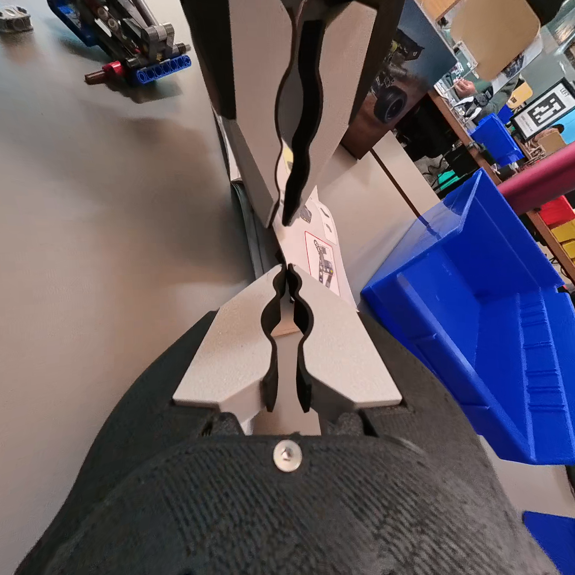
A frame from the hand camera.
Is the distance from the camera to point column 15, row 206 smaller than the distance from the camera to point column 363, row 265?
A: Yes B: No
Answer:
A: Yes
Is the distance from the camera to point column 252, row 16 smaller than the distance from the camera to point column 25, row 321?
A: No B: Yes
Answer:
B: Yes
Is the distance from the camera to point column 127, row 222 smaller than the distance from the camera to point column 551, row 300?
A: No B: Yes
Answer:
B: Yes
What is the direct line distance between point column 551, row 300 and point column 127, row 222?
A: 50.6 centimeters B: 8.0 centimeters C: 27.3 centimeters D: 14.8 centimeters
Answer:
A: 50.6 centimeters
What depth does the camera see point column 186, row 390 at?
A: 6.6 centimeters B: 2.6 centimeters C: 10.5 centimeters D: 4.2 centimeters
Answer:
A: 6.6 centimeters
